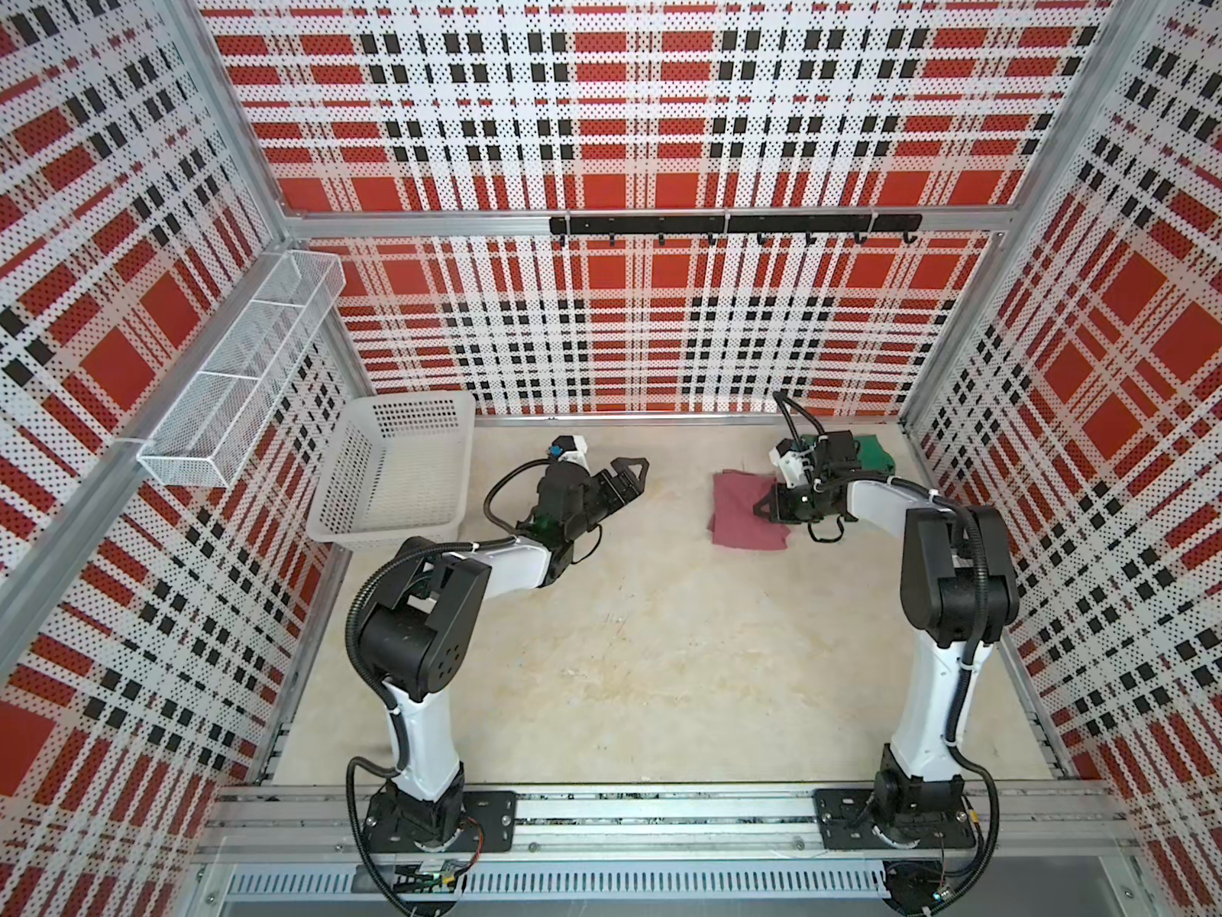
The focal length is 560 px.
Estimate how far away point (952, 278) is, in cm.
101.4
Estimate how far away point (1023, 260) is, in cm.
93.0
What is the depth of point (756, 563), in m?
1.005
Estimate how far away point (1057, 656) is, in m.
0.865
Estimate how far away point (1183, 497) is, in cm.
66.7
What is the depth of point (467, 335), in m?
1.115
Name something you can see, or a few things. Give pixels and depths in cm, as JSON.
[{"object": "white plastic laundry basket", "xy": [397, 466], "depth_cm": 115.9}, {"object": "aluminium base rail", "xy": [328, 821], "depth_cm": 76.4}]
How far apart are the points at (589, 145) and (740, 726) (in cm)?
89.8
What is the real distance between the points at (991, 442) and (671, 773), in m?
0.795
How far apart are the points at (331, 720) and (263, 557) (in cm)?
27.4
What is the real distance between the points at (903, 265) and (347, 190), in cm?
94.5
